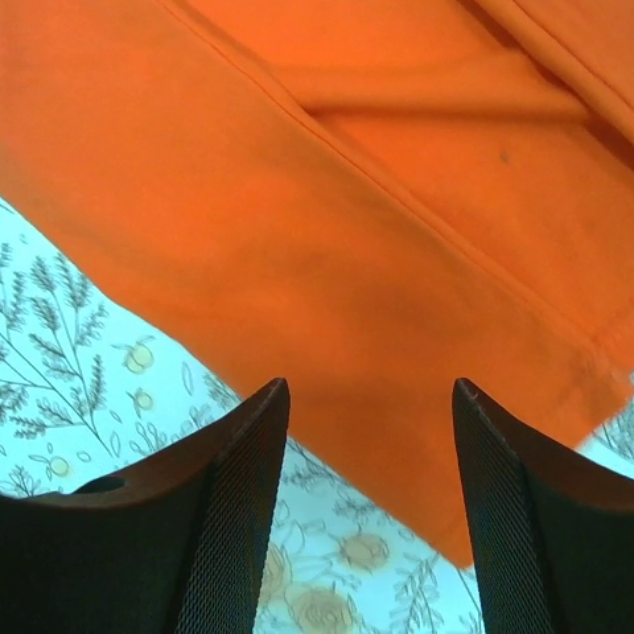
Do you need to move left to be aligned with the floral cloth seen at [64, 379]? (yes/no) Answer: Yes.
Along the approach vector, what's the offset from the TCP to the floral cloth seen at [64, 379]? Reply in plain English. Answer: Around 4.4 cm to go.
Along the approach axis only, how far from the fingertips to the orange cloth seen at [371, 204]? Reply in plain English. Answer: Around 7.8 cm to go.
